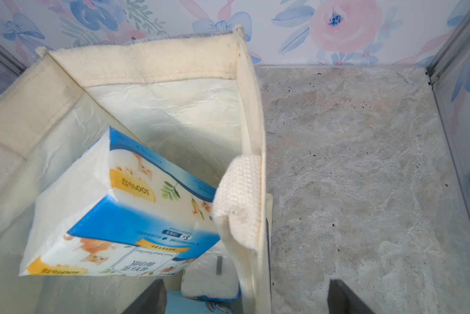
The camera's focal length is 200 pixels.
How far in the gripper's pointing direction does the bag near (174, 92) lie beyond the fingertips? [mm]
115 mm
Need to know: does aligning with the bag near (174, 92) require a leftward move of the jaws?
yes
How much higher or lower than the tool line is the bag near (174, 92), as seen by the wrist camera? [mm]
70 mm up
